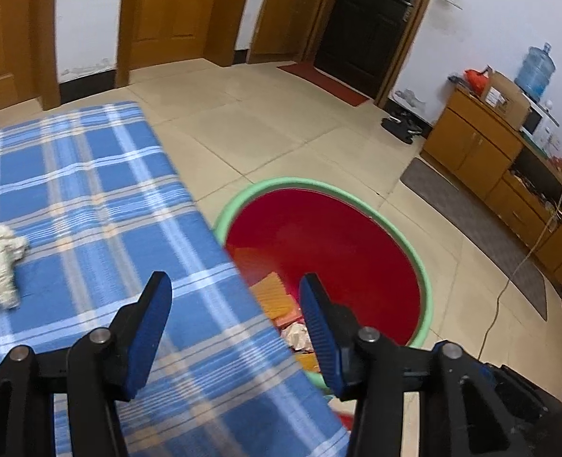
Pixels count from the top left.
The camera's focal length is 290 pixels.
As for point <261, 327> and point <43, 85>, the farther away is point <43, 85>.
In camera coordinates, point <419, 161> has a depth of one thousand eight hundred twenty-eight millimetres.
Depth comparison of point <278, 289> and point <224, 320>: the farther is point <278, 289>.
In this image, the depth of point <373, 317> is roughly three hundred seventy-eight millimetres.
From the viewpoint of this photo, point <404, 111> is two thousand two hundred fifty-seven millimetres away.
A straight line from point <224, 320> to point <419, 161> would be one thousand nine hundred eighty-one millimetres long.
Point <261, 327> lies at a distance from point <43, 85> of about one thousand five hundred seventy-one millimetres.
